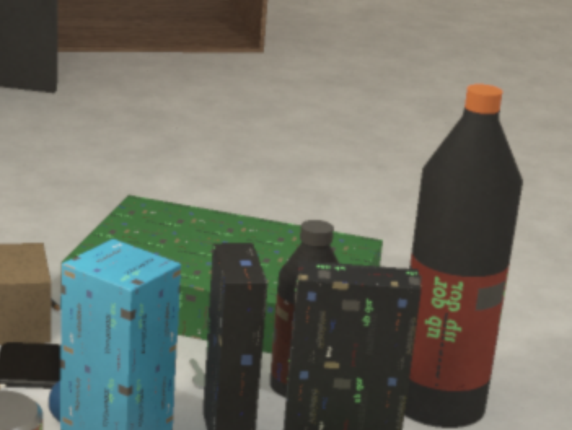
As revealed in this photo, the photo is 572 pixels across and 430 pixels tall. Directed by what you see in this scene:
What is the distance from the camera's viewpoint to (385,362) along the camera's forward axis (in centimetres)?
117.3

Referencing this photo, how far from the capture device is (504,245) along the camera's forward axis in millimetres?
1263

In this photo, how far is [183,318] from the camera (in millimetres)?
1436

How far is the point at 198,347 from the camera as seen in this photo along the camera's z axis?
142.5 cm

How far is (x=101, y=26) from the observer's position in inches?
94.06

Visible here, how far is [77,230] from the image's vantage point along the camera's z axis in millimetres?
1659

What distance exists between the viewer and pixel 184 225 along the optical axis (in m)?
1.55

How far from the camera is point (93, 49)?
2284 millimetres
